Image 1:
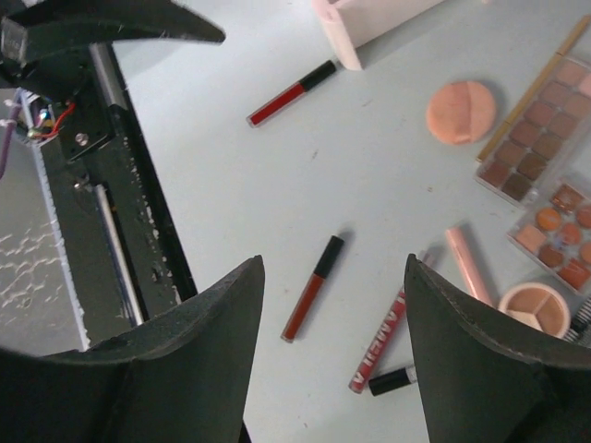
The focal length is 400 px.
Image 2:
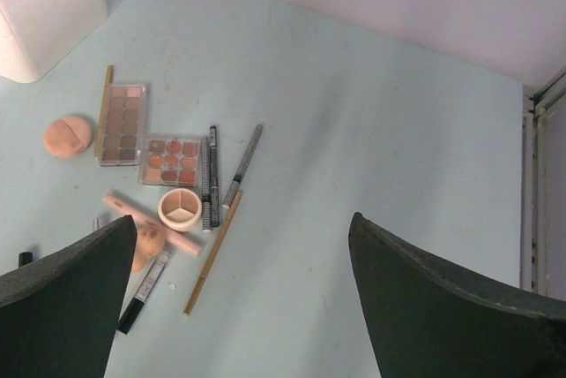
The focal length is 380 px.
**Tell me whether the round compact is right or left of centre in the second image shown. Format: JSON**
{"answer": "left"}

